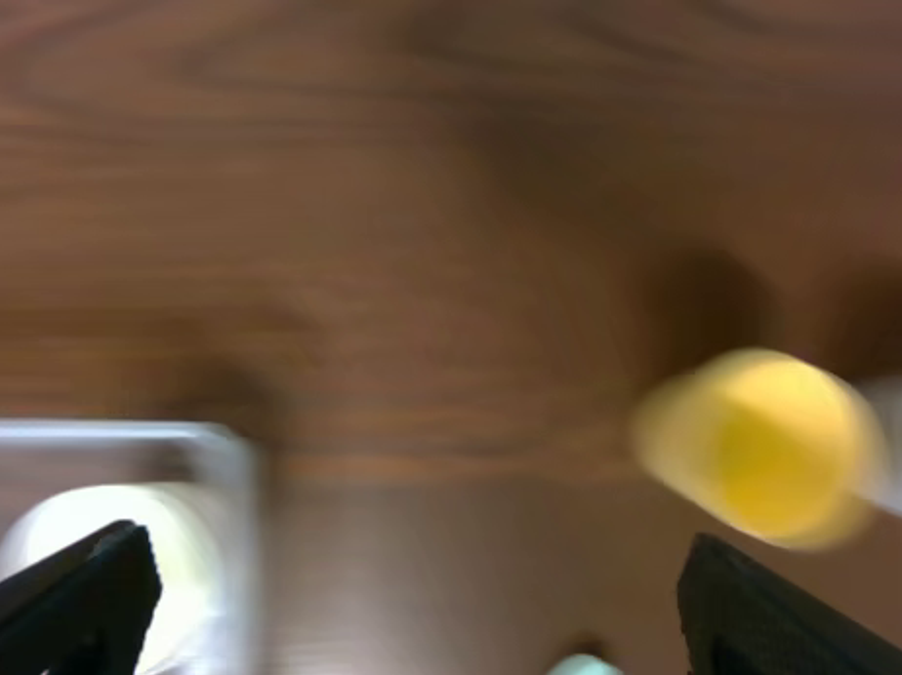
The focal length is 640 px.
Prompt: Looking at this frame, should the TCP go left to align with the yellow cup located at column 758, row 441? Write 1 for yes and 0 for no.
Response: 0

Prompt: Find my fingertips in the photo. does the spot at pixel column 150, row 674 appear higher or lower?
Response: In the photo, the spot at pixel column 150, row 674 appears lower than the fingertips.

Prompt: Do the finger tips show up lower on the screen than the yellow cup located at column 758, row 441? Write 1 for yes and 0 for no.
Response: 1.

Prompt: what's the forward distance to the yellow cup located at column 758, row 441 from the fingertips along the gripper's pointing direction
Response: Looks like 0.164 meters.

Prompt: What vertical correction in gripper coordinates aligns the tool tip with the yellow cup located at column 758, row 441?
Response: It's 0.081 meters down in the gripper's frame.

